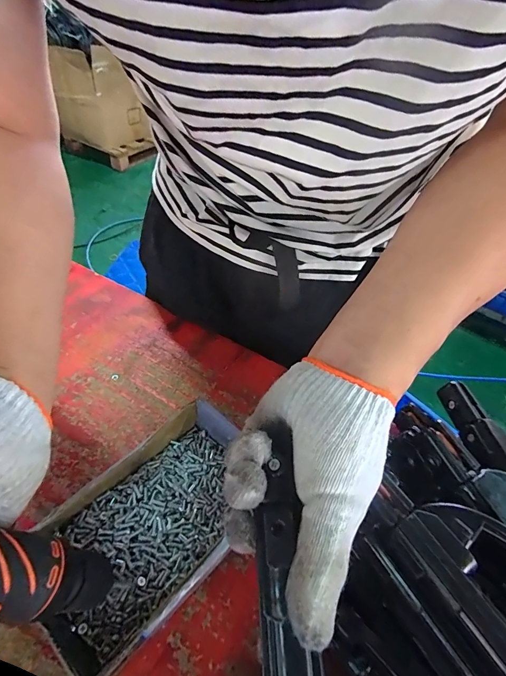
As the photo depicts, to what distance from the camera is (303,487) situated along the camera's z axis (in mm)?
204

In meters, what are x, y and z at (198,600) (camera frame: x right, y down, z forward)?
(-0.046, 0.221, 0.305)

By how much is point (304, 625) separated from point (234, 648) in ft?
0.537

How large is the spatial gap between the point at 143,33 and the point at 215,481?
0.348m

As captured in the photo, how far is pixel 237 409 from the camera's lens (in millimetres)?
437

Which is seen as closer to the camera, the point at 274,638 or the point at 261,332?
the point at 274,638

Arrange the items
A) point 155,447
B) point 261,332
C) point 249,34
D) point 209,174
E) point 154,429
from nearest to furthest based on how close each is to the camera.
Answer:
point 249,34 → point 209,174 → point 155,447 → point 154,429 → point 261,332

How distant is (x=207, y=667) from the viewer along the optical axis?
278 millimetres

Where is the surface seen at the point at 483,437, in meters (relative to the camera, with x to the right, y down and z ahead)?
(0.203, 0.088, 0.326)

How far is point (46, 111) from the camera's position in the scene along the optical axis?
10.87 inches

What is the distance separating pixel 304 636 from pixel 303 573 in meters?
0.025

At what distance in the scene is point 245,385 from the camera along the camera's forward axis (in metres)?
0.460

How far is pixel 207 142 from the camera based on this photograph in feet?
0.867

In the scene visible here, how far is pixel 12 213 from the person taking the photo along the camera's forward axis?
0.795 feet

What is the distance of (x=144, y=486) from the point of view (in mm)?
349

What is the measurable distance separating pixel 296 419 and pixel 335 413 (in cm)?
2.5

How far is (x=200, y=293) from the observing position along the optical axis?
18.59 inches

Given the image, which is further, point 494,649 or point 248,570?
point 248,570

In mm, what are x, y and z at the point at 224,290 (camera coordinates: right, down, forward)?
(-36, -59, 455)

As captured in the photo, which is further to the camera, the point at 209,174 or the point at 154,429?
the point at 154,429

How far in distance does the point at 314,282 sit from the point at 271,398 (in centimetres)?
23.1

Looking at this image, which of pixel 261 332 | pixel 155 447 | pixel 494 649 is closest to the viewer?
pixel 494 649

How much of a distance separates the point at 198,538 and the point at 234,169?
0.316m
